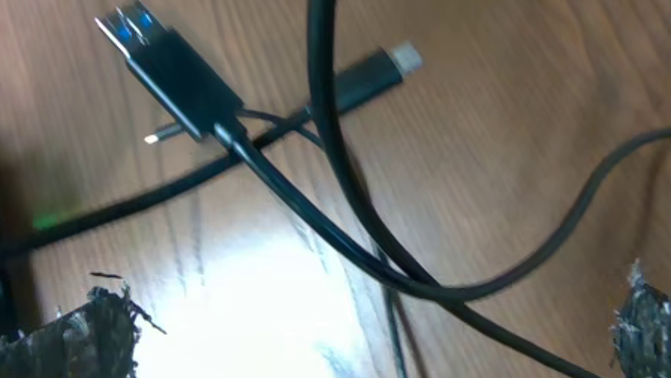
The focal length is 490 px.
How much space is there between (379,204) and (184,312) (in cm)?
13.8

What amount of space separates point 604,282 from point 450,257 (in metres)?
0.08

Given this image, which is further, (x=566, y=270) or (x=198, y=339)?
(x=198, y=339)

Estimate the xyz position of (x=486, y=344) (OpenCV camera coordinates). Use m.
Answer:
(0.078, 0.080, 0.253)

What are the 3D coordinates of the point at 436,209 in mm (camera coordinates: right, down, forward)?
(57, 11, 270)

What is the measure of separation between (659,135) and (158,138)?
30.1cm

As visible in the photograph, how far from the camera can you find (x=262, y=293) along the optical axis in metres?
0.29

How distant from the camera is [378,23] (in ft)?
0.97

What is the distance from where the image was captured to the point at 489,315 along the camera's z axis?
25.4 cm

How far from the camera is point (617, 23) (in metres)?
0.25

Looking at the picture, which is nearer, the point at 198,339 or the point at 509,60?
the point at 509,60

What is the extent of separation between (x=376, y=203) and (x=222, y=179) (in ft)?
0.33

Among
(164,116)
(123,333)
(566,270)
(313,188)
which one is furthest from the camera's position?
(164,116)

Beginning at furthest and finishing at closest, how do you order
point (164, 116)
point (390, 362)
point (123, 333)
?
point (164, 116), point (390, 362), point (123, 333)

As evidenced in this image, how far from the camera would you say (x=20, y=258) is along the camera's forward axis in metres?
0.35

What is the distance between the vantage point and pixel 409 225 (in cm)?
27.3

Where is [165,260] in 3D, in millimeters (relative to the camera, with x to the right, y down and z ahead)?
(-107, 45, 317)

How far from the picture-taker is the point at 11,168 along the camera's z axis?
1.203 ft

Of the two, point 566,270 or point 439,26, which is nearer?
point 566,270

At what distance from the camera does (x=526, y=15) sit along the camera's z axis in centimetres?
26.9

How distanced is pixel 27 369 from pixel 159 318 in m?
0.26

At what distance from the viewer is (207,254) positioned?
1.014ft

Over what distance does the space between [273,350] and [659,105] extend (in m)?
0.25
